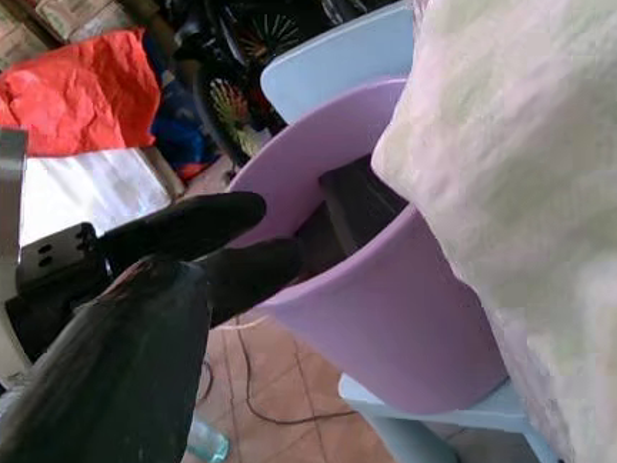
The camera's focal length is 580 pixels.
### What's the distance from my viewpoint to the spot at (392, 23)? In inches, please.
25.7

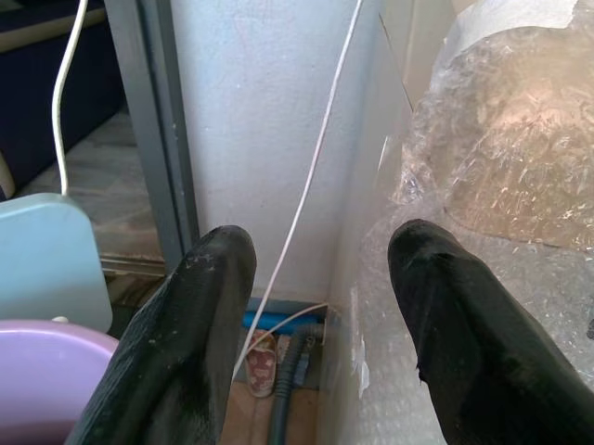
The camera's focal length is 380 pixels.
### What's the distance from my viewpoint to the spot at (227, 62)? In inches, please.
25.9

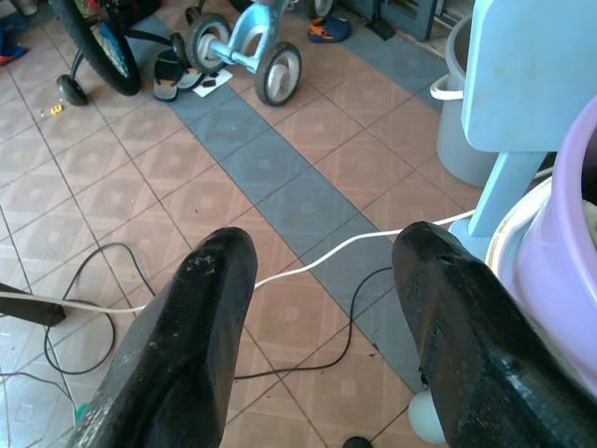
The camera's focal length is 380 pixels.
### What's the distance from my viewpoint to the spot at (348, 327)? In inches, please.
33.2

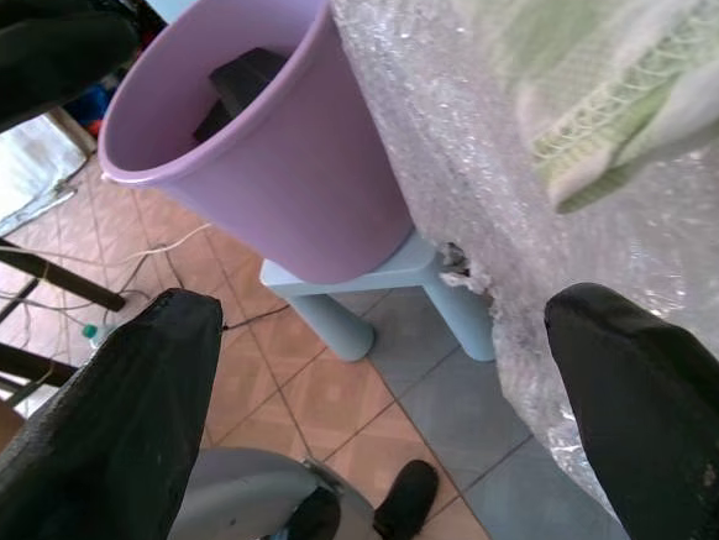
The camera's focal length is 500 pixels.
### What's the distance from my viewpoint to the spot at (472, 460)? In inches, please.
29.9

